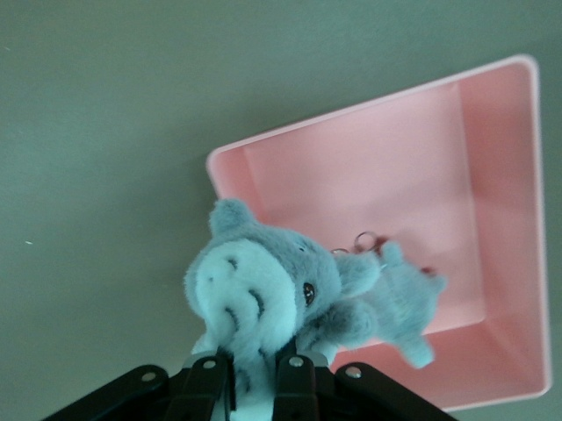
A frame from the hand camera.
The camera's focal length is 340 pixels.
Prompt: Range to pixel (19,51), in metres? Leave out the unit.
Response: 0.33

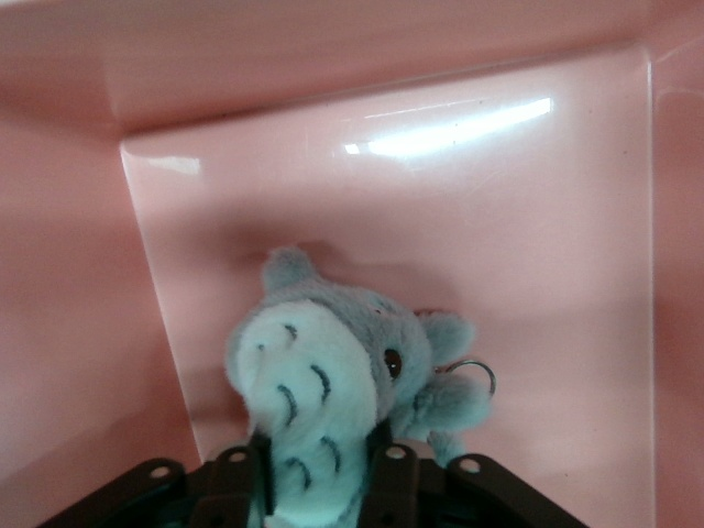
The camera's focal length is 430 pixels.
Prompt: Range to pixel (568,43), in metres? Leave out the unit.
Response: 0.15

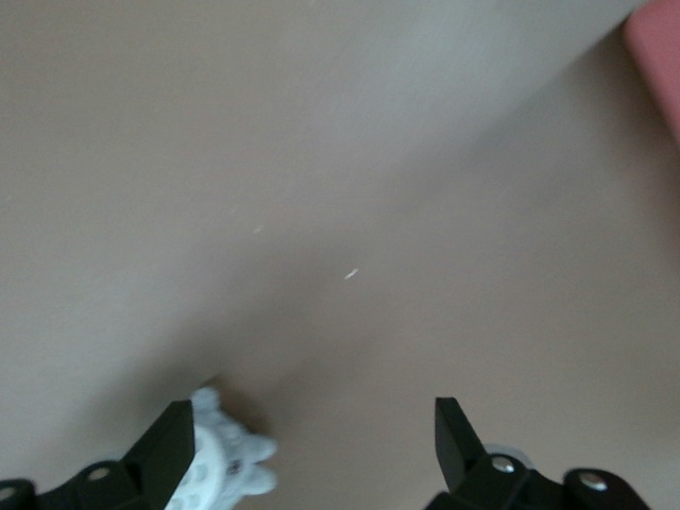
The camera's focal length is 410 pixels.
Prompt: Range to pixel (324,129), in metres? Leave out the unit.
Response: 0.32

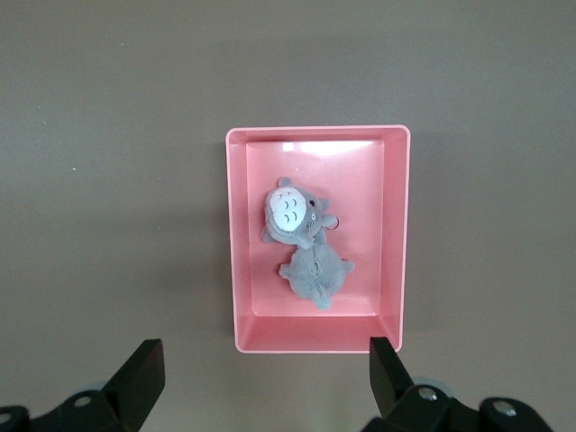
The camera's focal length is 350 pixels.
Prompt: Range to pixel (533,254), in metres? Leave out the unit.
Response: 0.56

